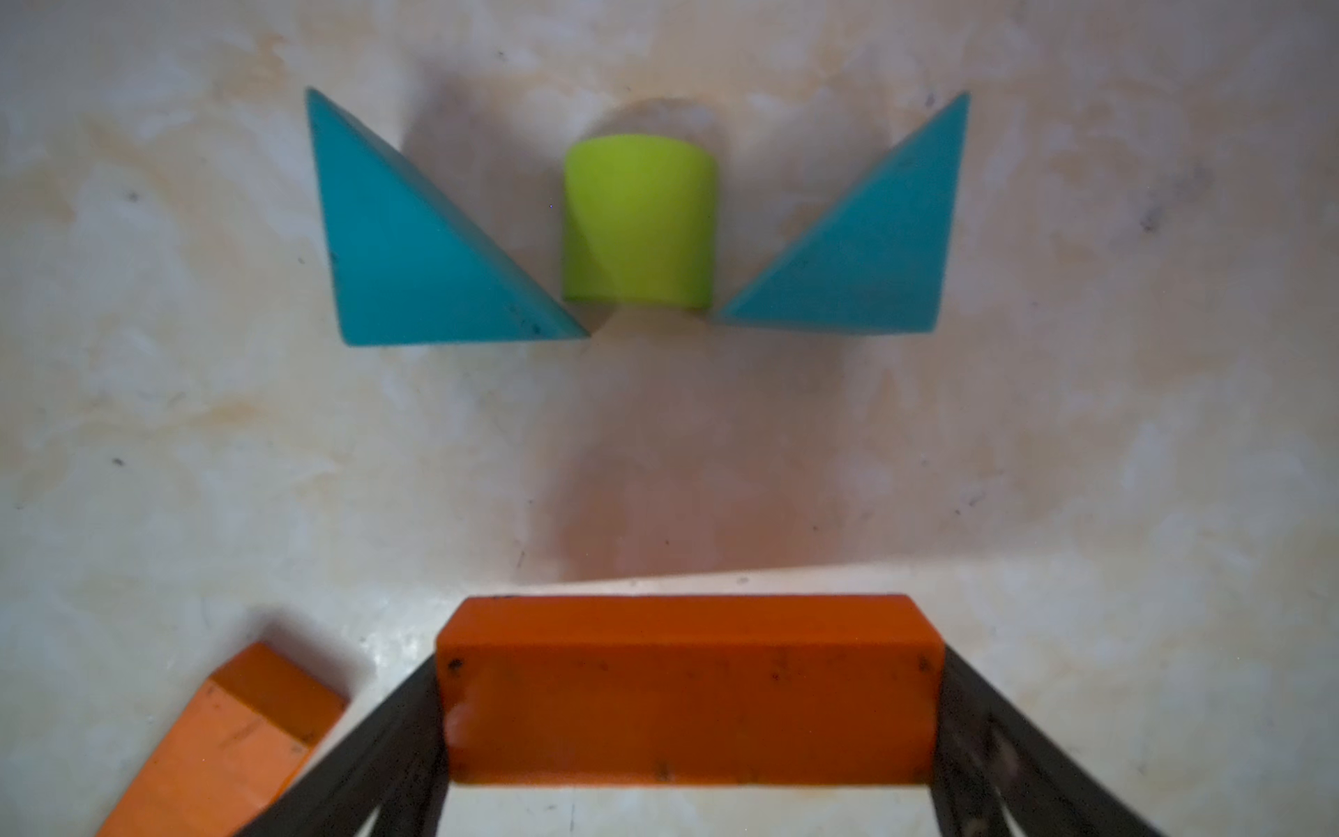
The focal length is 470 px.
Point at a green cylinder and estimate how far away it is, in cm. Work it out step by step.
Pixel: (637, 218)
Edges: (564, 216), (716, 225)
Size in pixels = sqrt((716 - 564)^2 + (225 - 216)^2) = 152 px
Actual size ≈ 3.3 cm
Depth = focal length * actual size / size in pixels = 470 * 3.3 / 152 = 10.2 cm
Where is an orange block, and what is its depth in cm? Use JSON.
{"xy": [687, 688], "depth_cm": 8.1}
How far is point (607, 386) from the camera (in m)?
0.117
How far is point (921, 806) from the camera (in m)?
0.137
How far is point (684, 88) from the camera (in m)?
0.111
